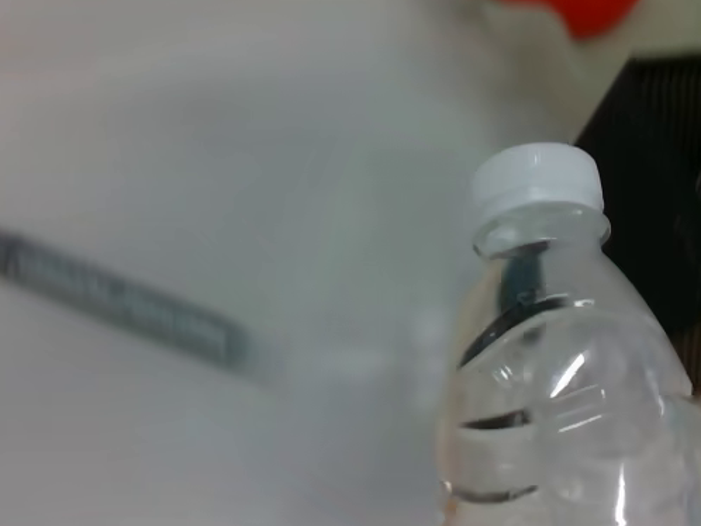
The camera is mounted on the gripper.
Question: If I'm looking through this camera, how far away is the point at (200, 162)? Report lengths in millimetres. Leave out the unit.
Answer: 337

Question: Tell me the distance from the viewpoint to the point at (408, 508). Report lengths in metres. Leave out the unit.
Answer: 0.284

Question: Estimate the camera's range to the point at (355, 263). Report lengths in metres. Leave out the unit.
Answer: 0.326

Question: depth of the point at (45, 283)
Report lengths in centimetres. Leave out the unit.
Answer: 29.1

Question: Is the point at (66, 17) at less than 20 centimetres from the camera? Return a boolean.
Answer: false

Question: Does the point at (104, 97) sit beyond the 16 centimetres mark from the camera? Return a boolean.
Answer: true

